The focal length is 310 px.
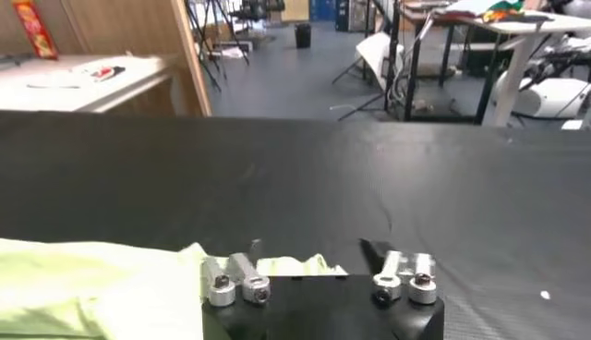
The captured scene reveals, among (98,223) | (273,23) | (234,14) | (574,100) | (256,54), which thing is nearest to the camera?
(98,223)

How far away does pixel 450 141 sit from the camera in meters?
0.458

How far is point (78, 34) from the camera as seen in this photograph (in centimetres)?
134.8

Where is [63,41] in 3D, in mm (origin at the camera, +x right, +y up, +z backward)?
(-1078, 615, -1387)

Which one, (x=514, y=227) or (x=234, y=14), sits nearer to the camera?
(x=514, y=227)

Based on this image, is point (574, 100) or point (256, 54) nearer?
point (574, 100)

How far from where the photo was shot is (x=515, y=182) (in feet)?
1.207

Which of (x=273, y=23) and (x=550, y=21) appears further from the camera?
(x=273, y=23)

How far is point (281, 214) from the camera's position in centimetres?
34.6

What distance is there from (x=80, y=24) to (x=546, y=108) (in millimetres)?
2899

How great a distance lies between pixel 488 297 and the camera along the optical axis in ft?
0.810

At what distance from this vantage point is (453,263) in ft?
0.908

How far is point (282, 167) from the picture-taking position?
426 millimetres

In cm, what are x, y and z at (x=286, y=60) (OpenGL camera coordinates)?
(-14.7, 160.5, -427.3)

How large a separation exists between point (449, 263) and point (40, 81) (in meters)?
1.149

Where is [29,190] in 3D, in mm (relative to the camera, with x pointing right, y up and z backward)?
(-371, -22, -416)

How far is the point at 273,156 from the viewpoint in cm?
45.2

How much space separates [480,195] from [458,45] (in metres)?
3.904

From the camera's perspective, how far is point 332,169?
415 millimetres

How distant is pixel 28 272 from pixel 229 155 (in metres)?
0.263

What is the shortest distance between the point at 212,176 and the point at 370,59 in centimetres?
285.2

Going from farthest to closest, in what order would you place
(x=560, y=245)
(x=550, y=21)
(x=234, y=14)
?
(x=234, y=14), (x=550, y=21), (x=560, y=245)

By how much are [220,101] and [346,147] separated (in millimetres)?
2805
